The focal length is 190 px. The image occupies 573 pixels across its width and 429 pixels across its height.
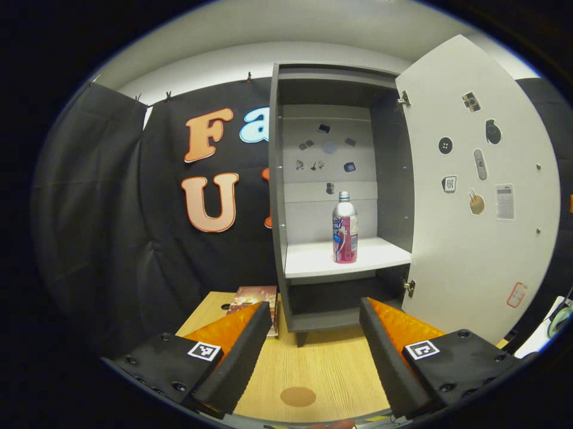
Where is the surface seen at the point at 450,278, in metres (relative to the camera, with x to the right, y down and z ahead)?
(0.331, 0.152, 0.261)

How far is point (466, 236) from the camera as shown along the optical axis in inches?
9.18

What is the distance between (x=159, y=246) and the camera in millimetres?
902

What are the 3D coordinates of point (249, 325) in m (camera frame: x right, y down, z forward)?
(-0.028, 0.084, 0.106)

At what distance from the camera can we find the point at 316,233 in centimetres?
72.3

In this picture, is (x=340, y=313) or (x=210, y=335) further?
(x=340, y=313)

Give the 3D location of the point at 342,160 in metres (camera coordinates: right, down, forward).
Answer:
(0.216, -0.243, 0.698)

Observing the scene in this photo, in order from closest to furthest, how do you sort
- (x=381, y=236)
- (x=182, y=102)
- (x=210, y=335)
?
(x=210, y=335) → (x=381, y=236) → (x=182, y=102)

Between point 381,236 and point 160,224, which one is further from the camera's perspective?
point 160,224

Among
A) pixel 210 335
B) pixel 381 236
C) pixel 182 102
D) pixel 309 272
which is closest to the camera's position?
pixel 210 335

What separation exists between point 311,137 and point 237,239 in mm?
636

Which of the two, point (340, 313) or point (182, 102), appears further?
point (182, 102)

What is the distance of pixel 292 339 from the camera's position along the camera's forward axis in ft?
1.783

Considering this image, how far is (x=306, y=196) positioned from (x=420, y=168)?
42.6cm

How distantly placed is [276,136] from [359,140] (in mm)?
436

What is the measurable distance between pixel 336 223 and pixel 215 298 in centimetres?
81.5

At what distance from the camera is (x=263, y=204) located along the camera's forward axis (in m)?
0.899

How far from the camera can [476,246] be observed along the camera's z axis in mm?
210

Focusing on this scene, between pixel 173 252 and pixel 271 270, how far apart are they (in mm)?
596

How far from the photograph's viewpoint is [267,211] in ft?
2.952

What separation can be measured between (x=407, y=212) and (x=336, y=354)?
0.552 metres

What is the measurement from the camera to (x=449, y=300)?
0.252m

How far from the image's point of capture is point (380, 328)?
8.8cm
